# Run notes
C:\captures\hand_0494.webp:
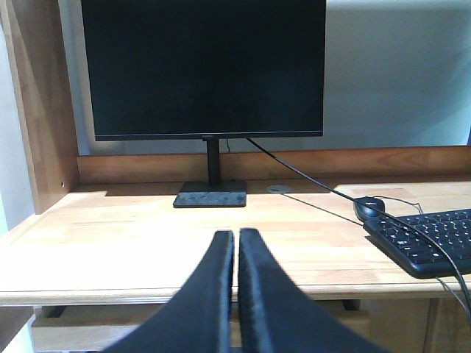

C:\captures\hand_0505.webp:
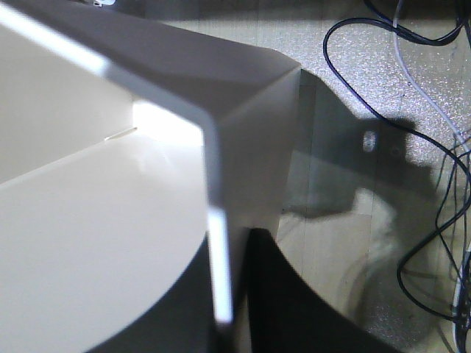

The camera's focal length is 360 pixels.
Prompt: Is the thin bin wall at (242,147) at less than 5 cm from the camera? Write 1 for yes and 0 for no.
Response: 0

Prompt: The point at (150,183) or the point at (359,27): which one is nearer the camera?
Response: the point at (150,183)

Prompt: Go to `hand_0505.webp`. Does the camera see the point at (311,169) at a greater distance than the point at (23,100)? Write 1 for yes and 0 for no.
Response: 1

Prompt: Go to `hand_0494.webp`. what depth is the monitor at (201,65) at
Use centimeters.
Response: ~84.4 cm

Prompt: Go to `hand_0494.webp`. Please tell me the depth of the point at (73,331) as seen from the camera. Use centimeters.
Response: ~57.1 cm

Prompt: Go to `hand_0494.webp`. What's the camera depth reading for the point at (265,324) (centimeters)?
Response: ~6.6 cm

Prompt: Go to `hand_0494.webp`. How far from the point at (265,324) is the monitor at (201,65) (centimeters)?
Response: ~82.6 cm

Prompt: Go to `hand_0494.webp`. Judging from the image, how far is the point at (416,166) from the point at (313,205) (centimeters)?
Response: ~41.4 cm

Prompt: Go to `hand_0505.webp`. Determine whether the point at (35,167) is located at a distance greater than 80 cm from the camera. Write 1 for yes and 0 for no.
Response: 0

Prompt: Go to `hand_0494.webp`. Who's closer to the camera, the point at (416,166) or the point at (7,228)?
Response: the point at (7,228)

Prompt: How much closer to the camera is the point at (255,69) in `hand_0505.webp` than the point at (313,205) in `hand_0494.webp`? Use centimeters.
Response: 66.2 cm

